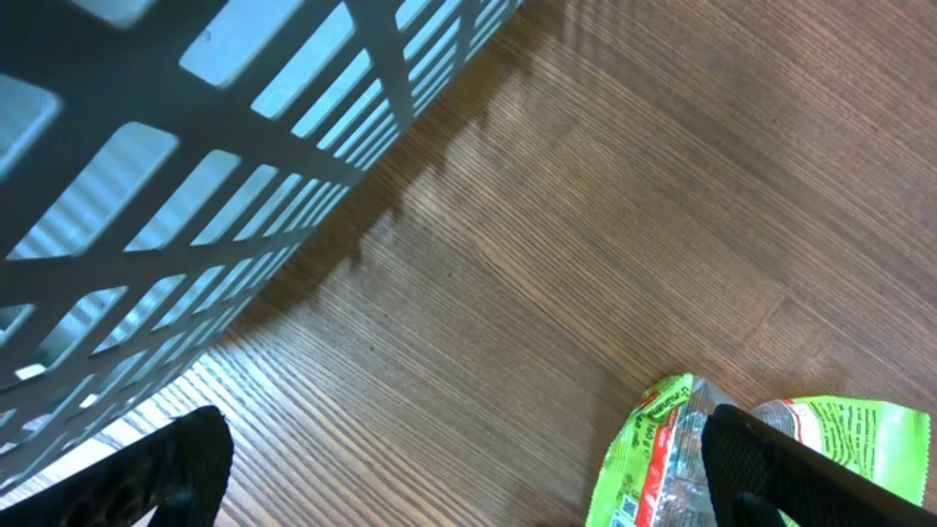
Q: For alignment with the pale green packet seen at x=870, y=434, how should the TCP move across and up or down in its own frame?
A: 227 millimetres to the right, then 130 millimetres down
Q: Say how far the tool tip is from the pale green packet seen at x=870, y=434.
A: approx 290 millimetres
